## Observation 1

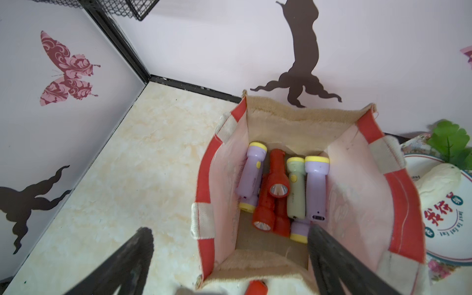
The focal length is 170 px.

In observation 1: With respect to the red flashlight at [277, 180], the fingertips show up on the left side of the frame.
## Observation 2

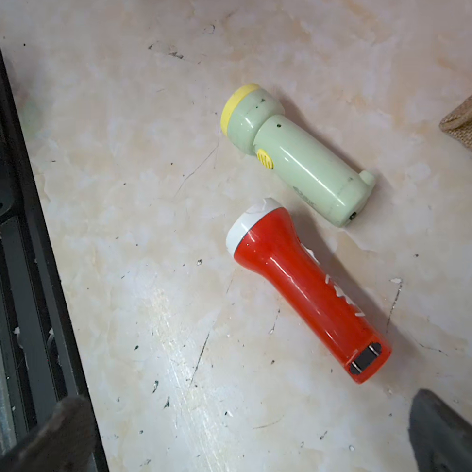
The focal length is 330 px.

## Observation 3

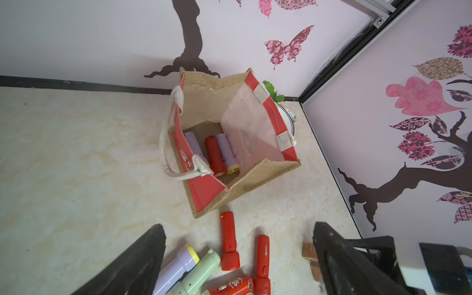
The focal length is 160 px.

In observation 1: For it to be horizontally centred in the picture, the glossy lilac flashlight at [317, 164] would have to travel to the left.
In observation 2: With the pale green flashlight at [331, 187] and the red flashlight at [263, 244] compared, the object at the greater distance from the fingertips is the pale green flashlight.
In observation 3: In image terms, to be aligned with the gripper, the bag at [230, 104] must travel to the right.
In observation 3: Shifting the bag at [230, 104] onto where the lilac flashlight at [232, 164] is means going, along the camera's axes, 0.2 inches to the right, 6.6 inches down and 0.2 inches forward.
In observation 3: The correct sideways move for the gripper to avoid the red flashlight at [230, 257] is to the right.
